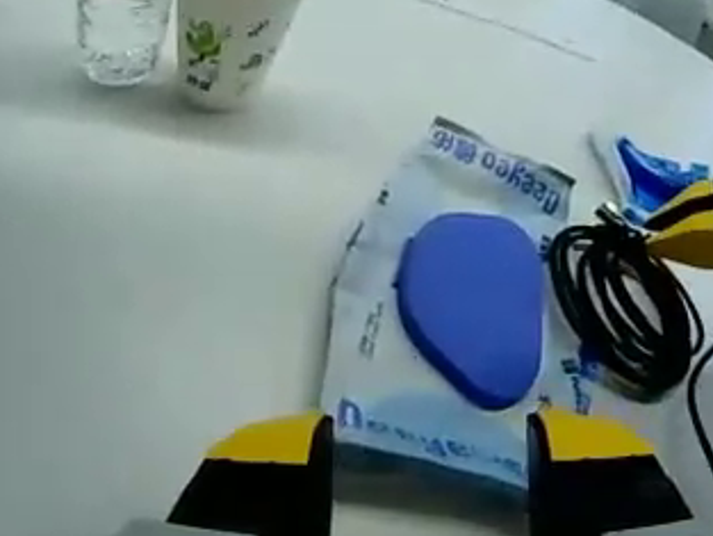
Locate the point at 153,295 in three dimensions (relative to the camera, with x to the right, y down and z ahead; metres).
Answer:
(-0.080, 0.012, 0.178)

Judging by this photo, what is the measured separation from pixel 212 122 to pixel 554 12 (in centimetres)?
65.9

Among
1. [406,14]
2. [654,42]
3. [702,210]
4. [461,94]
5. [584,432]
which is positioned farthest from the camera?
[654,42]

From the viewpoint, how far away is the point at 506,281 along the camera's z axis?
0.223 metres

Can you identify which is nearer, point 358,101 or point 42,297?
point 42,297

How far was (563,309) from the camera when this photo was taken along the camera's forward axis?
227mm

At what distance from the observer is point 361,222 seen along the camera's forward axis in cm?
21.5

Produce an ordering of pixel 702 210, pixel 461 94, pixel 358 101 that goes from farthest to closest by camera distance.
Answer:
1. pixel 461 94
2. pixel 358 101
3. pixel 702 210

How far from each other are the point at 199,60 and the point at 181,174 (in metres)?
0.062

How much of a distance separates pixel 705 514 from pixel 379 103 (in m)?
0.316

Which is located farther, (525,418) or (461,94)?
(461,94)

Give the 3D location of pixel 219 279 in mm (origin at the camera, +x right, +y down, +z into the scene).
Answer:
(-56, 6, 192)

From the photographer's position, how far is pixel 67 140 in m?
0.207

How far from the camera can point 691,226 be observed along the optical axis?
0.654ft

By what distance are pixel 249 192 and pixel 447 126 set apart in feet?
0.411

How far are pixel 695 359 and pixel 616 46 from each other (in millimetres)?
633

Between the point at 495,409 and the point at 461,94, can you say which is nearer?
the point at 495,409

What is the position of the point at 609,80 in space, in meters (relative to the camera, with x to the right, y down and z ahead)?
(0.316, -0.232, 0.513)

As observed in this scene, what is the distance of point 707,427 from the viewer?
0.209 metres

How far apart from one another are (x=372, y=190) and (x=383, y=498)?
0.155 m

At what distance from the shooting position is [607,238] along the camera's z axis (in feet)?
0.844

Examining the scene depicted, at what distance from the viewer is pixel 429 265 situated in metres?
0.214

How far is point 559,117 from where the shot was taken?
15.13 inches
